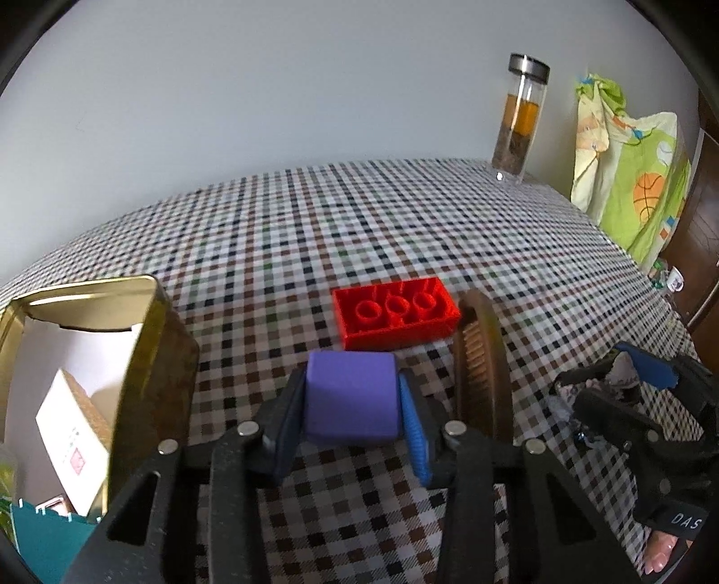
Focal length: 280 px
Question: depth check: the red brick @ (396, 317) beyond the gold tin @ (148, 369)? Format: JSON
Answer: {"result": true}

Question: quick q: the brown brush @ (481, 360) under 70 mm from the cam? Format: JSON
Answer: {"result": false}

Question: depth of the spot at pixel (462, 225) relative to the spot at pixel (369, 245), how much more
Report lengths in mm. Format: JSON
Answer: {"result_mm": 32}

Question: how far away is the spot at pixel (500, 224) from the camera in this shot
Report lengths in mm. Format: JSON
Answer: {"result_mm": 249}

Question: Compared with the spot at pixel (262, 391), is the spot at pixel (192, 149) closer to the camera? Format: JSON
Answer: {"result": false}

